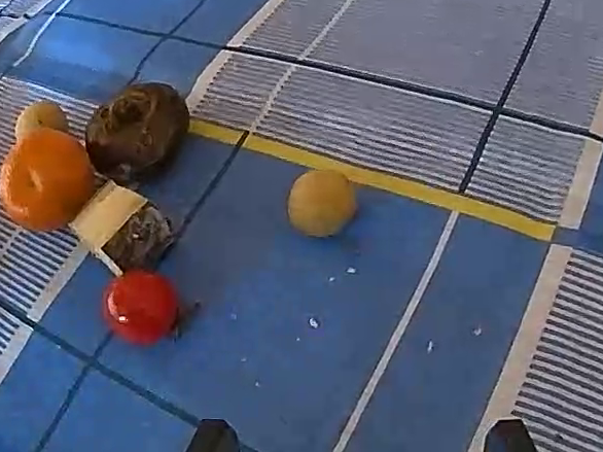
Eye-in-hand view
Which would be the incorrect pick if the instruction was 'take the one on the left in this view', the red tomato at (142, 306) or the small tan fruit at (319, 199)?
the small tan fruit

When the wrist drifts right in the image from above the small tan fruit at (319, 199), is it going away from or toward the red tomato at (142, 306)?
away from

